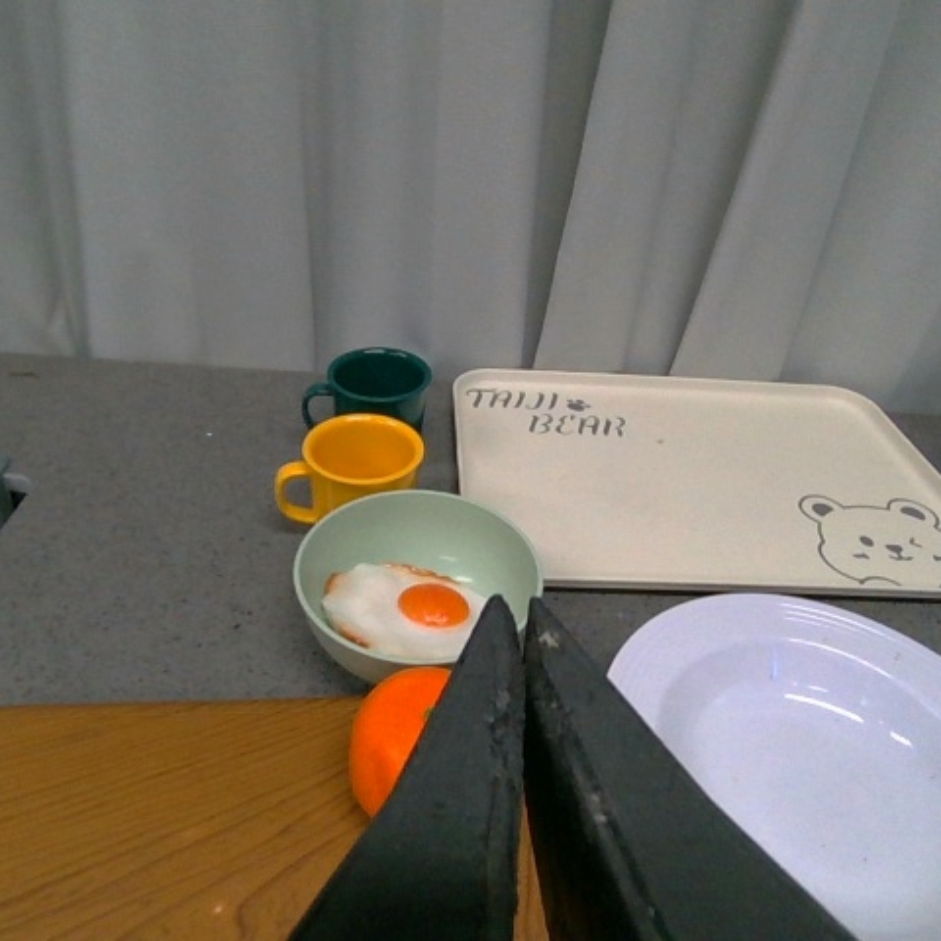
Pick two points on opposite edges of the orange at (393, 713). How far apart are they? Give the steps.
True size ~ 5.7 cm
Edges: (353, 790), (418, 667)
Size in the image = sqrt((418 - 353)**2 + (790 - 667)**2) = 139 px
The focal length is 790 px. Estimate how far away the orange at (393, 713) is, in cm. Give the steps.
Distance from the camera = focal length * true size / size in the image = 790 * 5.7 / 139 = 32.4 cm
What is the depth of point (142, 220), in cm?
63.7
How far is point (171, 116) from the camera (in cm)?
58.7
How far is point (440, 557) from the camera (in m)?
0.479
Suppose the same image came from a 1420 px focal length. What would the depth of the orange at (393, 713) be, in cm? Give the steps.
Distance from the camera = focal length * true size / size in the image = 1420 * 5.7 / 139 = 58.2 cm
